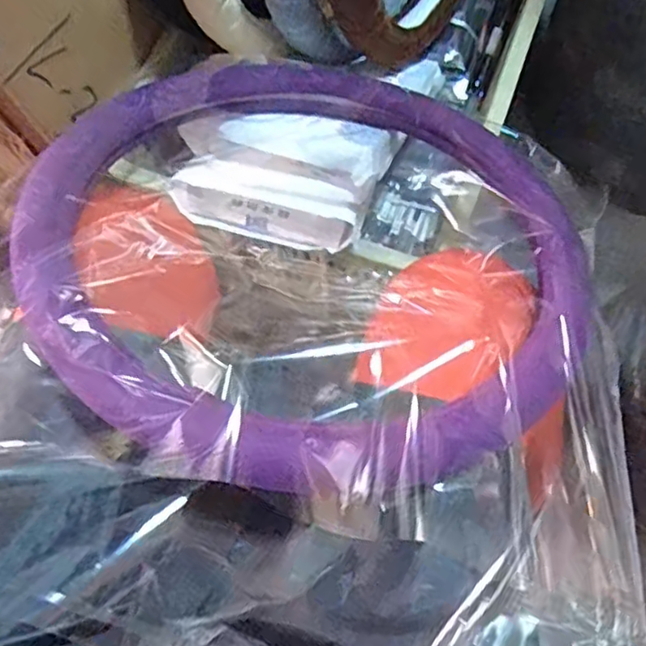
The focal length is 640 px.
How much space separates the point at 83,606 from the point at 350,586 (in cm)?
13.6

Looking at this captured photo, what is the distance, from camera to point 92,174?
426mm

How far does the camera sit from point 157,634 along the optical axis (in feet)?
1.031

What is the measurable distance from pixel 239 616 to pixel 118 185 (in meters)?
0.285

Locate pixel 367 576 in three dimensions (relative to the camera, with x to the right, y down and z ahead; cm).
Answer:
(2.4, 13.5, 34.3)

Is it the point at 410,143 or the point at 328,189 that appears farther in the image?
the point at 410,143

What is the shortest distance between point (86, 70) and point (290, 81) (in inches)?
7.15

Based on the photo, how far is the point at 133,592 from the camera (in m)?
0.329

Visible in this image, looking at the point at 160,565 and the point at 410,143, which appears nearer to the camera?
the point at 160,565

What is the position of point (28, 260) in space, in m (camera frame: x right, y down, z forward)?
(-0.161, -0.034, 0.353)

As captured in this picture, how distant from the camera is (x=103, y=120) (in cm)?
44.4

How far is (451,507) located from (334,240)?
274 mm

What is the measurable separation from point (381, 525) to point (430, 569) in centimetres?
3.5

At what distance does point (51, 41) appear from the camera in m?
0.504

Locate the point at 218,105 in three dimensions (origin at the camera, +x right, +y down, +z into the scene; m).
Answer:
(-0.082, -0.170, 0.504)

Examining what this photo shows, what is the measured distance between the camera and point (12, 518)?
34.5 cm

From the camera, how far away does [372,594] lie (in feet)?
1.107

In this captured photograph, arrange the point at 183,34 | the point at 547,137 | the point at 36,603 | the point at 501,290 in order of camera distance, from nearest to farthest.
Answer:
the point at 36,603 < the point at 501,290 < the point at 183,34 < the point at 547,137

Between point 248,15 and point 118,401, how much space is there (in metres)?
0.398

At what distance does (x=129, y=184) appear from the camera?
446 millimetres

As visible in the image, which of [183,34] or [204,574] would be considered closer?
[204,574]

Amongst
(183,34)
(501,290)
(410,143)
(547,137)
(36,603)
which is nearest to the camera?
(36,603)

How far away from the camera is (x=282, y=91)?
0.520 metres
